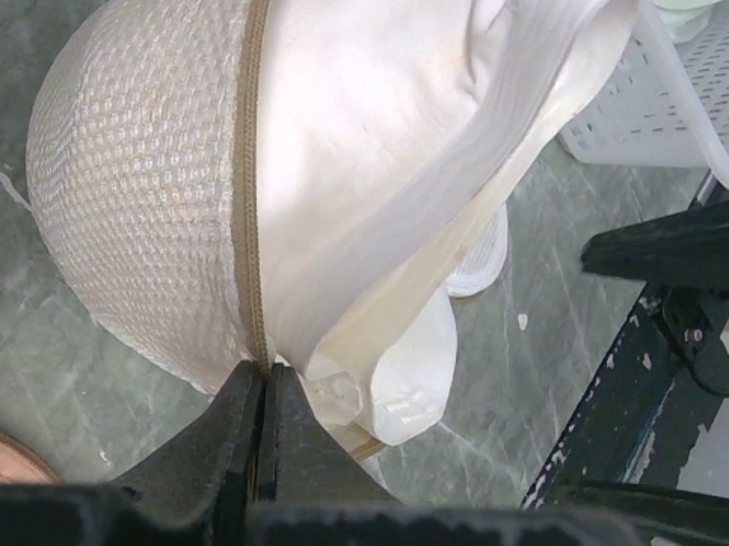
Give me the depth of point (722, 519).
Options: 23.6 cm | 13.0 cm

13.0 cm

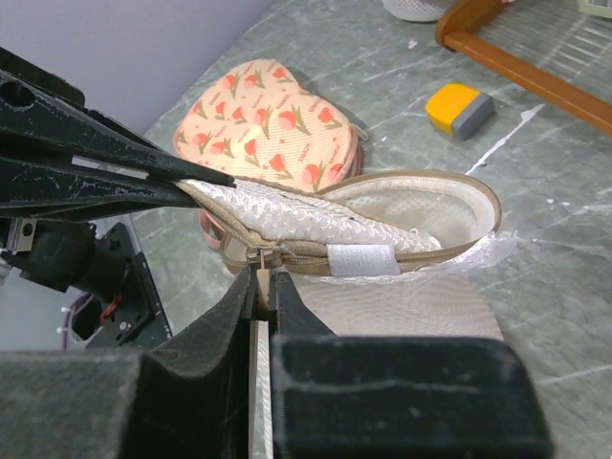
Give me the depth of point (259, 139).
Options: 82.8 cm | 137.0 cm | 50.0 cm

50.0 cm

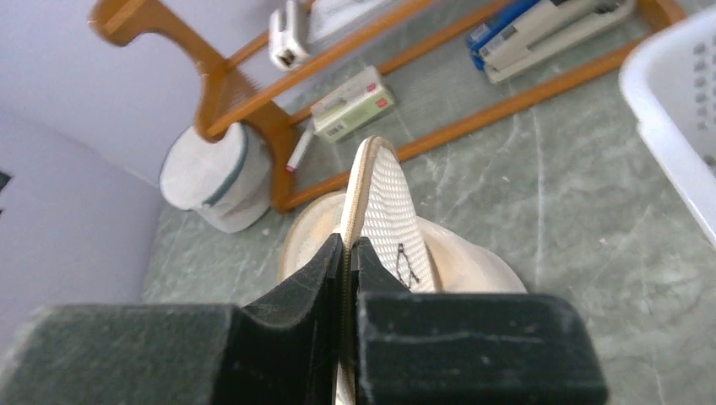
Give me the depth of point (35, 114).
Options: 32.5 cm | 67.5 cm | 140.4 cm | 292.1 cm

67.5 cm

